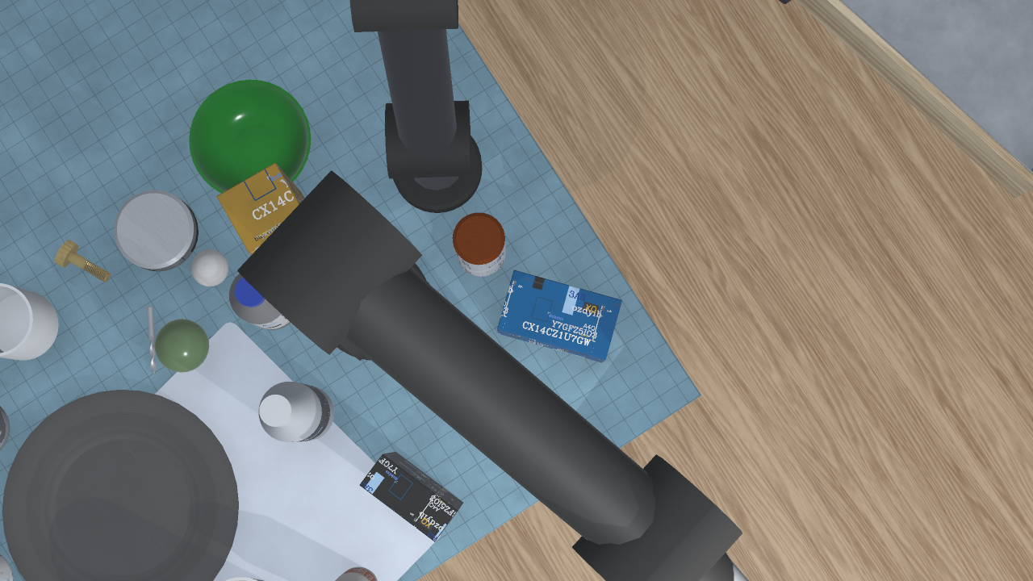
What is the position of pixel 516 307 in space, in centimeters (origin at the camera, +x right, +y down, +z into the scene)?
(0.0, 1.7, 169.2)

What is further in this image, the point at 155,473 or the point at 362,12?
the point at 155,473

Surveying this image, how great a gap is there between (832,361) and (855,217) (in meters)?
0.219

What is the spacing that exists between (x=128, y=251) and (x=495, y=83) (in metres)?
0.433

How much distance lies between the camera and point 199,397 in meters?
1.762

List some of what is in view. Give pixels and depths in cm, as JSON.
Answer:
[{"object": "plate", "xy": [120, 494], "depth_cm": 174.9}, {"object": "can", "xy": [479, 244], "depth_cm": 164.4}]

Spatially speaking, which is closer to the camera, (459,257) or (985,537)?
(459,257)

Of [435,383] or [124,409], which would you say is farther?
[124,409]

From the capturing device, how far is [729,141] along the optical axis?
96.90 inches

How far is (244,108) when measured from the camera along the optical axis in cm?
177.8

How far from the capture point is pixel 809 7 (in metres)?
2.347

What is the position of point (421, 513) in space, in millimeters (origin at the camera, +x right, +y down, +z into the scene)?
(-91, 214, 1571)

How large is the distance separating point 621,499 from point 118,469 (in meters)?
0.701

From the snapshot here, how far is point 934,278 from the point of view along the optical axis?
2.444 meters

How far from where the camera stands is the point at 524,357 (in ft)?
5.801

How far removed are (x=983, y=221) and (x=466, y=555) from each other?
0.916 metres

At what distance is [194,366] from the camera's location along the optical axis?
5.675 feet

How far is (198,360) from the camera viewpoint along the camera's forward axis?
1726 mm
